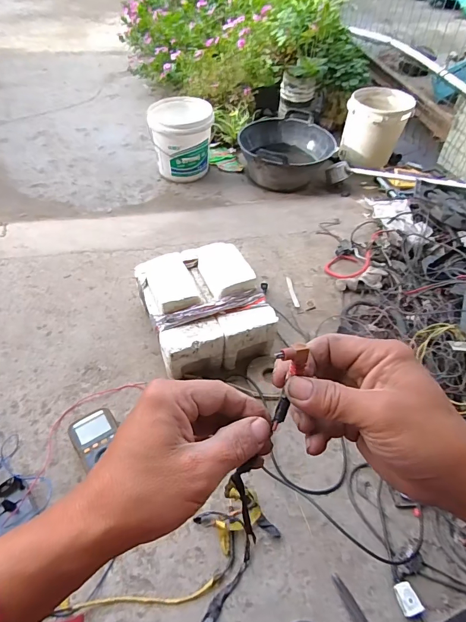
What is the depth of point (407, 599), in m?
0.580
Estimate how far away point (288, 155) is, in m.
1.417
